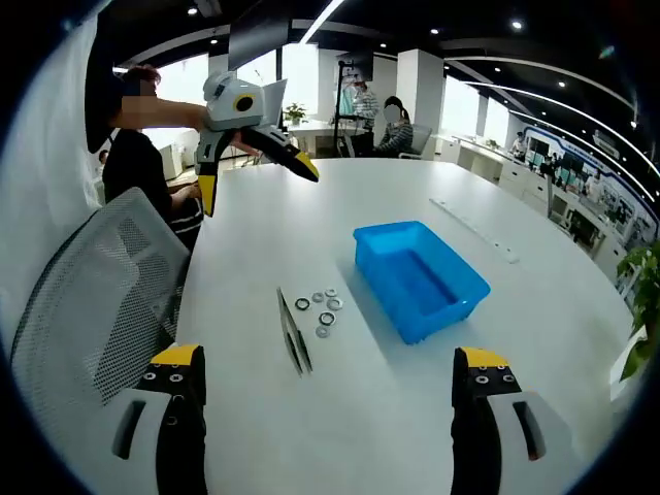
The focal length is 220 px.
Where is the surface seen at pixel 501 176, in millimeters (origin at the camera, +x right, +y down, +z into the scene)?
(2032, -899, 1899)

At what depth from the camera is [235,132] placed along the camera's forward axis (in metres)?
0.235

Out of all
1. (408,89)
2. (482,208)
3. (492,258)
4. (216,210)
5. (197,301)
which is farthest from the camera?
(408,89)

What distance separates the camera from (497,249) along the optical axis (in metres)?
0.373

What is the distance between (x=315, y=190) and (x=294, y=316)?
385mm

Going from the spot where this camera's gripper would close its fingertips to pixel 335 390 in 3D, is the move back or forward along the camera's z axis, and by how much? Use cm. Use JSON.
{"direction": "forward", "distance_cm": 4.8}

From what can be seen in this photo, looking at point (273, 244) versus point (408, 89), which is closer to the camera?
point (273, 244)

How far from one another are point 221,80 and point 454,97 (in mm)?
5708

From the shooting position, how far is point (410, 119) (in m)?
3.450

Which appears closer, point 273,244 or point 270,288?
point 270,288

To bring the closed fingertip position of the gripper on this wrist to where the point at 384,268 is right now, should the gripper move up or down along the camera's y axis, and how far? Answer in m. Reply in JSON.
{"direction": "up", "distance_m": 0.043}

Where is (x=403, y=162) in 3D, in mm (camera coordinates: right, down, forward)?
(331, -411, 902)

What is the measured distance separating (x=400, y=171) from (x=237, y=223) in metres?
0.620

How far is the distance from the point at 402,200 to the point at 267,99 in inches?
32.02

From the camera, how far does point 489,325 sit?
22.5 centimetres

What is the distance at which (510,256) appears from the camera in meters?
0.352

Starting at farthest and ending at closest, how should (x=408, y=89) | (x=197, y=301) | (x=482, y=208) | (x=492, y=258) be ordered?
1. (x=408, y=89)
2. (x=482, y=208)
3. (x=492, y=258)
4. (x=197, y=301)

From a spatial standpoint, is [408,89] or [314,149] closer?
[314,149]

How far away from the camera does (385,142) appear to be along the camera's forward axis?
2.112 meters

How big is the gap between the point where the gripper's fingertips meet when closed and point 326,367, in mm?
86

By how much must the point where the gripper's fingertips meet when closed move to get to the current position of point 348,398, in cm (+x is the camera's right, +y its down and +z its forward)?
(1.1, 7.2, 4.1)

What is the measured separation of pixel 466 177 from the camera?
0.831 meters

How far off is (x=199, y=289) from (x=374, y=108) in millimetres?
2852

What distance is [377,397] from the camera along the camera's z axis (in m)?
0.167

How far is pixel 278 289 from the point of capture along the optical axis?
0.275m

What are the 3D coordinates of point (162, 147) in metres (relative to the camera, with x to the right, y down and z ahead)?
(-3.007, -1.853, 2.669)

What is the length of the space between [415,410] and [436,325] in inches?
3.60
